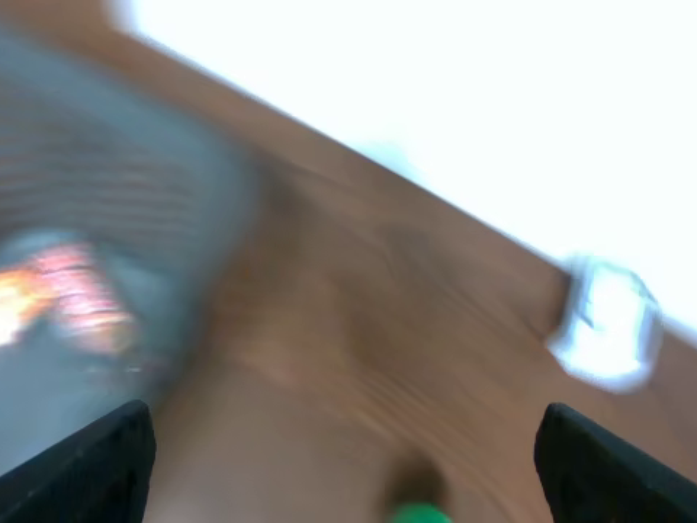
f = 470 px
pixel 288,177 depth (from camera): 663mm
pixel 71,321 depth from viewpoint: 482mm
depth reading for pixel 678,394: 621mm
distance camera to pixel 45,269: 499mm
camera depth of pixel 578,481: 79mm
